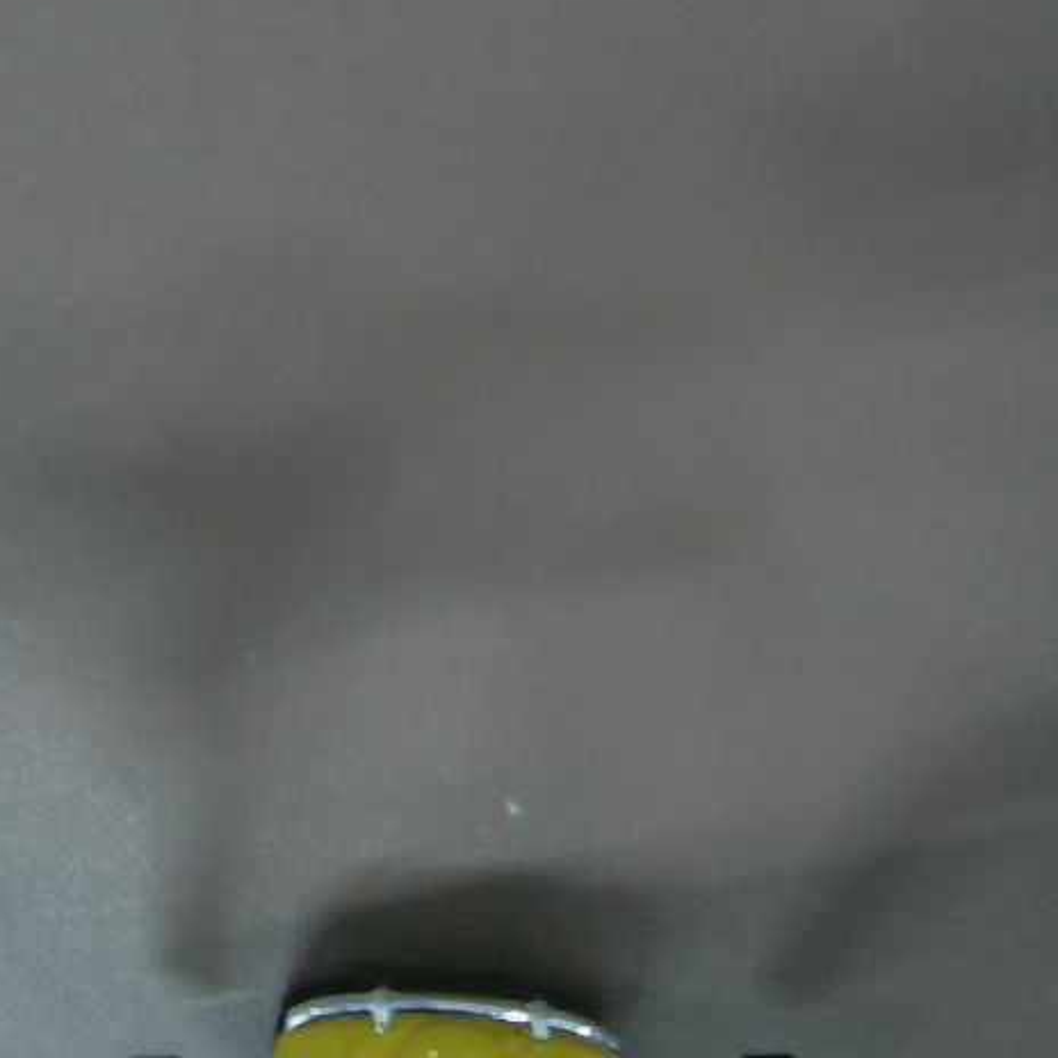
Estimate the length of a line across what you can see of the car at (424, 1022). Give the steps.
Physical size ≈ 4.1 cm
Edges: (281, 1022), (593, 1022)
Size in pixels = 593 − 281 = 312 px
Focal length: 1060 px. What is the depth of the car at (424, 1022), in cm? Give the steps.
Distance = focal length × physical size / size in pixels = 1060 × 4.1 / 312 = 13.9 cm
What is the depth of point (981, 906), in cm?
13.8
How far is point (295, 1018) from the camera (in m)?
0.141
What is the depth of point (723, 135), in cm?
8.6
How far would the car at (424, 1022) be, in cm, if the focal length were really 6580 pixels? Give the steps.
Distance = focal length × physical size / size in pixels = 6580 × 4.1 / 312 = 86.5 cm
